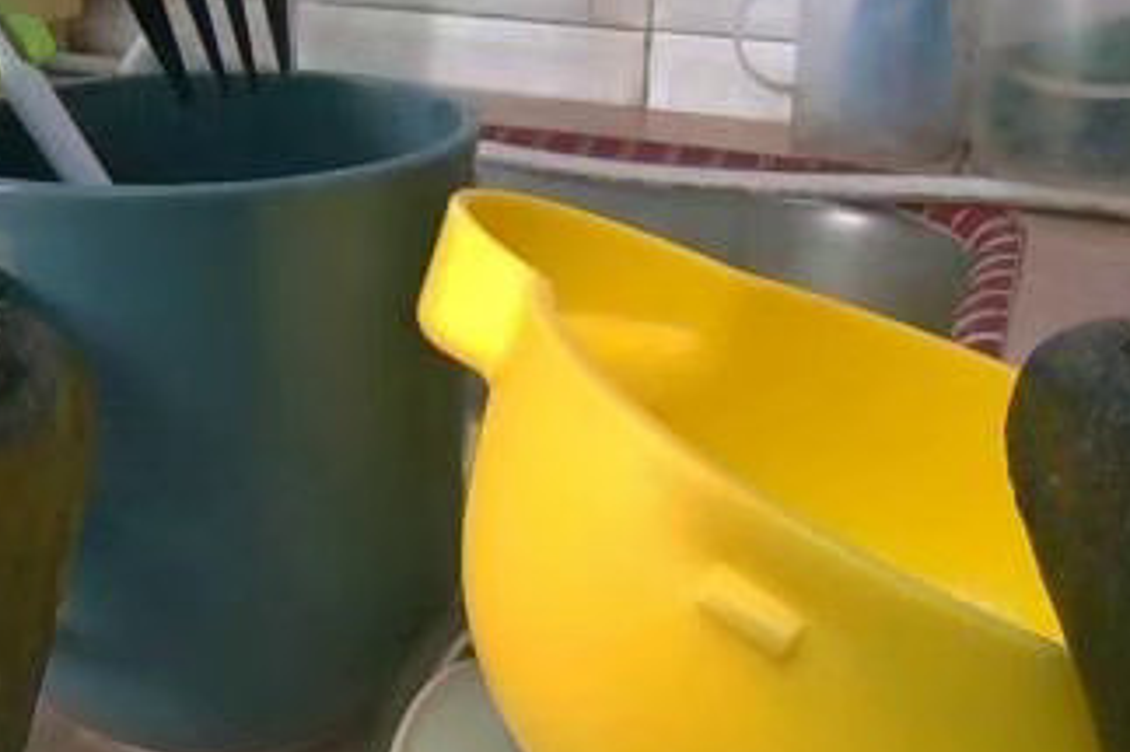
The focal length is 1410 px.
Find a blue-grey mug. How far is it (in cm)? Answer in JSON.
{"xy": [264, 557], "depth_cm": 19.6}
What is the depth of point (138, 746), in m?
0.22
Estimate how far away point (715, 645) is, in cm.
11.4
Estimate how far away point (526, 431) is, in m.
0.14
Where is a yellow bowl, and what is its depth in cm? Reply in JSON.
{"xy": [771, 638], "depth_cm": 11.0}
